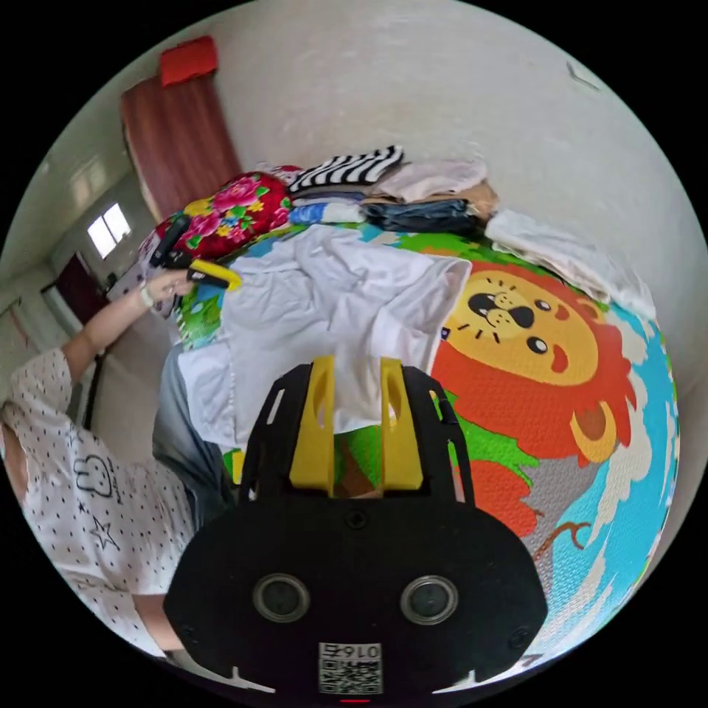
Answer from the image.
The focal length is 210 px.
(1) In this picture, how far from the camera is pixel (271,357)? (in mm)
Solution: 347
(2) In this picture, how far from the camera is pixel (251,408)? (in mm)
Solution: 296
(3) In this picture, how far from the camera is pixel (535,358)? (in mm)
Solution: 251
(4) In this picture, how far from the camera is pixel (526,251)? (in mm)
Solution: 379
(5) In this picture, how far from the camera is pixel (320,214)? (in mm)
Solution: 806
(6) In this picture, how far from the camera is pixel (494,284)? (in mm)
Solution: 376
